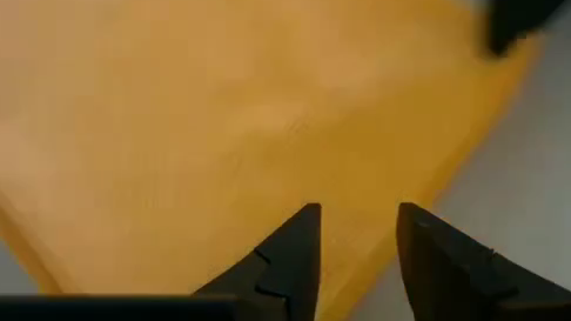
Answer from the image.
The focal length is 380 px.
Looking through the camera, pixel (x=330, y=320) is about 0.125 metres away.
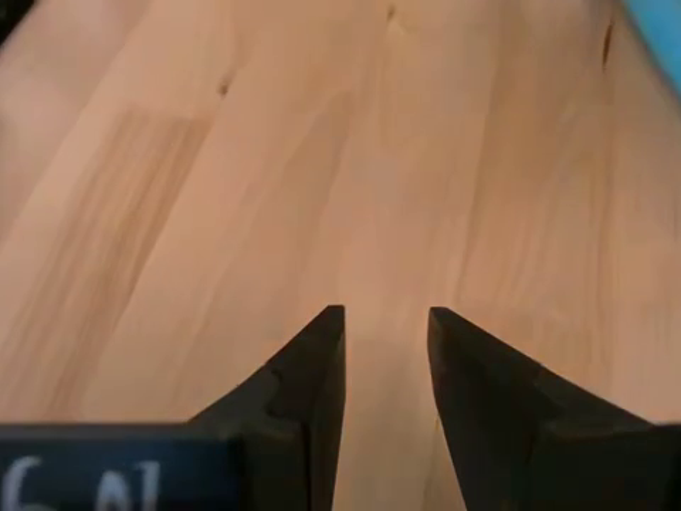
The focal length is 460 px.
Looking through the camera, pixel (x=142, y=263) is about 0.141 metres away.
